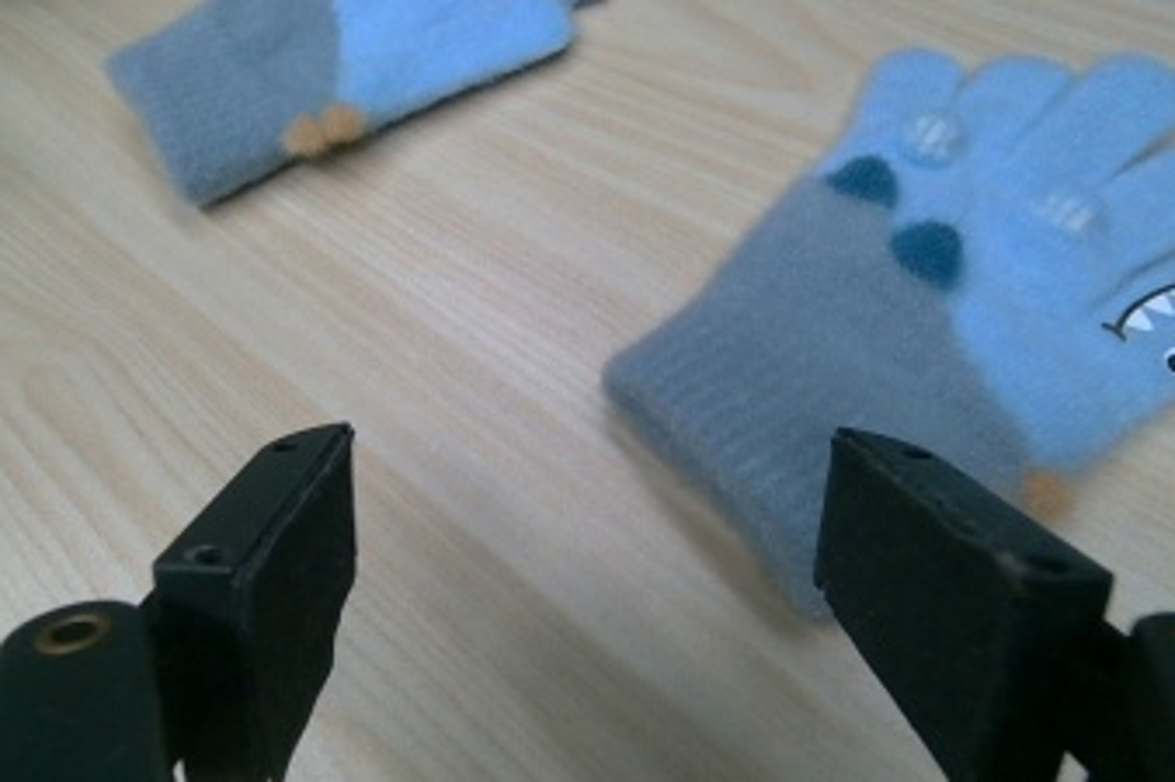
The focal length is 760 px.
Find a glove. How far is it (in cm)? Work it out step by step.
Position in the image: (968, 304)
Endpoints: (821, 160), (1094, 457)
Apparent size = √((1094 - 821)² + (457 - 160)²) = 403 px
Physical size ≈ 7.2 cm
Distance = focal length × physical size / apparent size = 760 × 7.2 / 403 = 13.6 cm
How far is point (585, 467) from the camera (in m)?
0.140
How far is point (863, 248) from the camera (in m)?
0.136
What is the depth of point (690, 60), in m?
0.186
